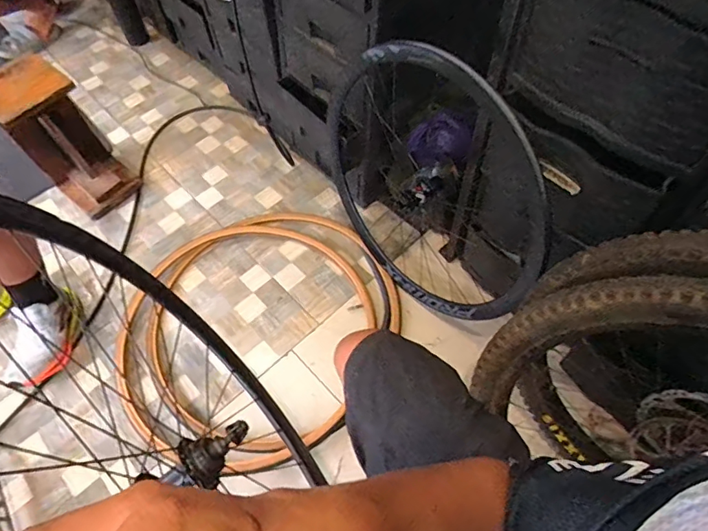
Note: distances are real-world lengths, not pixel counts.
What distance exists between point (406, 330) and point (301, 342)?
269 mm

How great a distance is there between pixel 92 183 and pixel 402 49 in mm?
1065

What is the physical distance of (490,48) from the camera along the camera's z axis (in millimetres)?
810

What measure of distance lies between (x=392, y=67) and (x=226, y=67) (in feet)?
2.840

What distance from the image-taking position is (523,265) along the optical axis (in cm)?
102.6

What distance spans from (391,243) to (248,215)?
1.432ft

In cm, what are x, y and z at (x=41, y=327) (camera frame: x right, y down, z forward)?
(-77.1, 15.2, 117.6)

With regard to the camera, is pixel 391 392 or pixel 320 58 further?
pixel 320 58

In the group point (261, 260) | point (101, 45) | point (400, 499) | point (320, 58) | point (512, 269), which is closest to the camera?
point (400, 499)

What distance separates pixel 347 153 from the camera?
124.9 cm

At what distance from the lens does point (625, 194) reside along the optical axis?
28.59 inches

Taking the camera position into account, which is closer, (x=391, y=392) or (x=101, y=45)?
(x=391, y=392)

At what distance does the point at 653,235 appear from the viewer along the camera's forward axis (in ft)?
2.228

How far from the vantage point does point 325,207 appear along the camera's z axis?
1428mm

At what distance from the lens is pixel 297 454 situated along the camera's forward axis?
68.1 centimetres

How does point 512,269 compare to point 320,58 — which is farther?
point 320,58

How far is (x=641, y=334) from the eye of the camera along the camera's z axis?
2.207 ft

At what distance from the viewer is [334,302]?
1.272m

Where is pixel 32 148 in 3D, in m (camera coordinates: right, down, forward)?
(-0.913, -0.332, 1.346)

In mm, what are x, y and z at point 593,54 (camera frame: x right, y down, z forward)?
(334, -295, 667)

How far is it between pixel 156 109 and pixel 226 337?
3.109 ft

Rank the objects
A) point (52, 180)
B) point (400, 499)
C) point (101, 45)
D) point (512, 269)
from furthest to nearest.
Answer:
point (101, 45) → point (52, 180) → point (512, 269) → point (400, 499)

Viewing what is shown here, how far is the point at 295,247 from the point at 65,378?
0.662 meters
